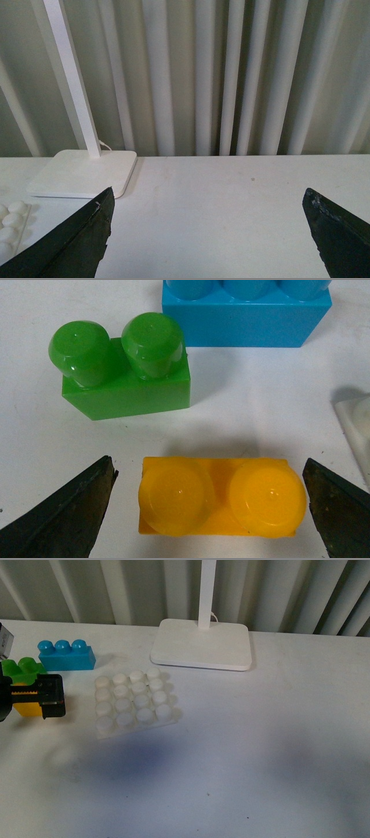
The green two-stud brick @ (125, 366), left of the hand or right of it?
left
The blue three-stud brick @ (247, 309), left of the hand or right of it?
right
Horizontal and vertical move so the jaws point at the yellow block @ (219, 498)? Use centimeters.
0.4 to the right and 0.4 down
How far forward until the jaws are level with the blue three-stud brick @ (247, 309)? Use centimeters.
6.7
